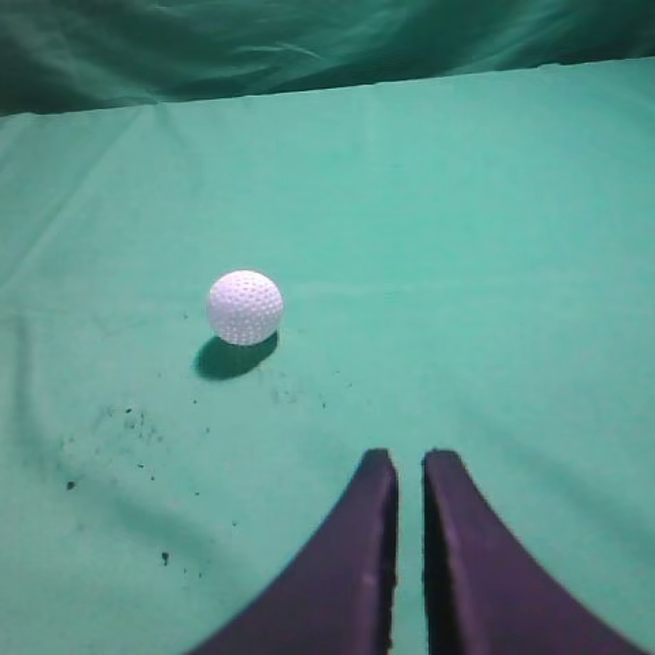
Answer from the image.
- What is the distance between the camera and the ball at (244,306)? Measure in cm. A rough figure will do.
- The ball at (244,306) sits about 34 cm away.
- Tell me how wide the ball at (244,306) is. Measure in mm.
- I'd estimate 38 mm.
